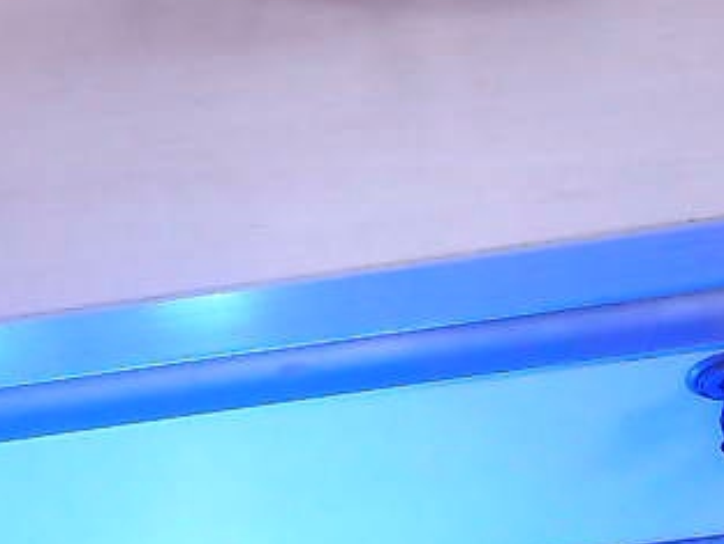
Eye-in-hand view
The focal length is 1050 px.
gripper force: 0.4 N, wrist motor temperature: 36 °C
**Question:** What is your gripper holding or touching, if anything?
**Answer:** Nothing that can be seen

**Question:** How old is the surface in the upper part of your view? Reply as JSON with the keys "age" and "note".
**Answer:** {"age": null, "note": "can't tell from the photo"}

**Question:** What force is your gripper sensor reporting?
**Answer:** 0.4 N

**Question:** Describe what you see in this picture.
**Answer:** A close-up shows a plain pale, purplish-grey surface above a slanting blue edge and a bright light-blue panel, with part of a dark blue rounded object at the right.

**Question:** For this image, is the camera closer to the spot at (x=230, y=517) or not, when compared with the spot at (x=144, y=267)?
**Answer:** no

